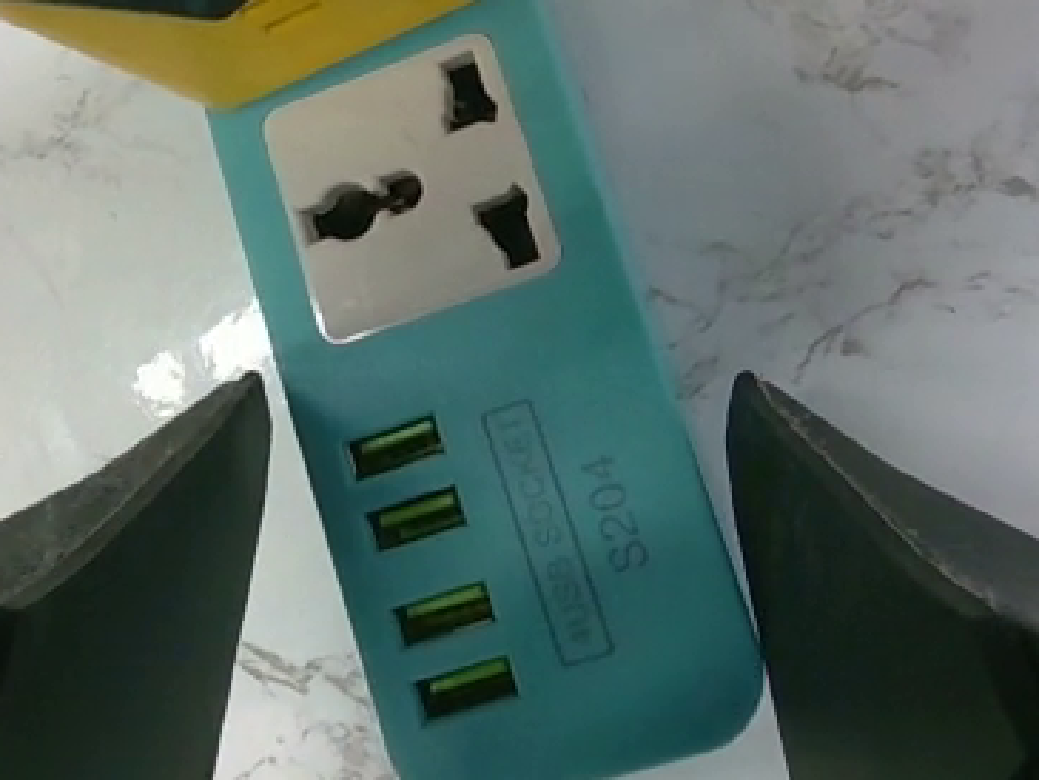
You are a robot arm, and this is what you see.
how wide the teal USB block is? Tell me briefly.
About 1.9 inches.
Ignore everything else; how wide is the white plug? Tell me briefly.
My estimate is 1.3 inches.
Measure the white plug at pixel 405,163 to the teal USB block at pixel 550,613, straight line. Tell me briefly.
Close to 2.4 inches.
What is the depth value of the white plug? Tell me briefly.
About 5.7 inches from the camera.
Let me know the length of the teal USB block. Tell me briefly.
Roughly 3.8 inches.
